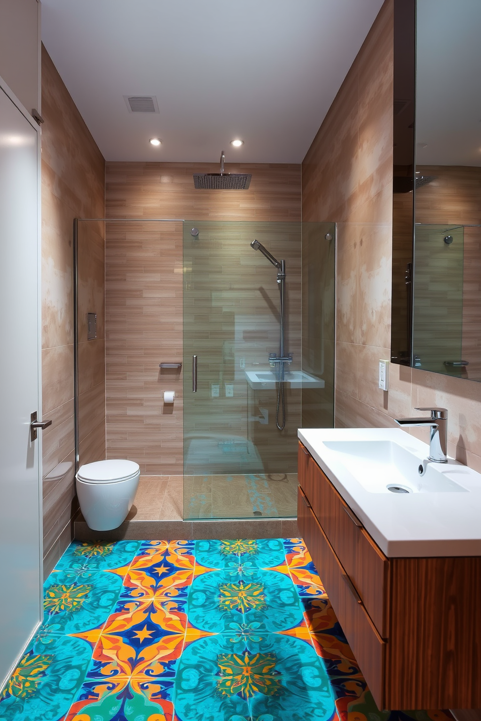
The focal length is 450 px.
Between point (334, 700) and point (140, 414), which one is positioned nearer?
point (334, 700)

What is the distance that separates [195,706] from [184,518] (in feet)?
4.36

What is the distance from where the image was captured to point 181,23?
7.04 ft

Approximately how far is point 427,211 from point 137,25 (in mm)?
1685

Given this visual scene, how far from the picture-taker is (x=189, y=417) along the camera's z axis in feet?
9.37

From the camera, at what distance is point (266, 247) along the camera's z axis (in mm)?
2803

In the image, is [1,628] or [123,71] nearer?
[1,628]

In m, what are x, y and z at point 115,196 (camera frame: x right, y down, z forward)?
(-1.07, -1.40, 3.83)

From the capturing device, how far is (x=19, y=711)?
4.96 ft

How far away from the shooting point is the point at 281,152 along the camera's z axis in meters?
3.62

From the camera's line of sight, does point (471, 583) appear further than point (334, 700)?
No

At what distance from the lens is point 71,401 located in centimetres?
286

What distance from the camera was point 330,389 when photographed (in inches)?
112

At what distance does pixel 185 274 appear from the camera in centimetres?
277

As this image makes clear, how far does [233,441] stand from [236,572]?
77 cm

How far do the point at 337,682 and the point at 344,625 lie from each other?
0.56 meters

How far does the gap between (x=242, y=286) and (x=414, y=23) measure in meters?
1.50

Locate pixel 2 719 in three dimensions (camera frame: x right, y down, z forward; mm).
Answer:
(-788, 1189, 1482)

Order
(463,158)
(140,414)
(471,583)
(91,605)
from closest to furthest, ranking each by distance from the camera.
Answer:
(471,583), (463,158), (91,605), (140,414)

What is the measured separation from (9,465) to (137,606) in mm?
962

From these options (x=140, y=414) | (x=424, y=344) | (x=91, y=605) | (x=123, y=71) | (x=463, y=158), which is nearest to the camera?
(x=463, y=158)

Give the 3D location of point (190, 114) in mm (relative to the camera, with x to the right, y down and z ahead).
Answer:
(-335, -1642, 2986)

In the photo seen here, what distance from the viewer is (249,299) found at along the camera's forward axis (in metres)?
2.80
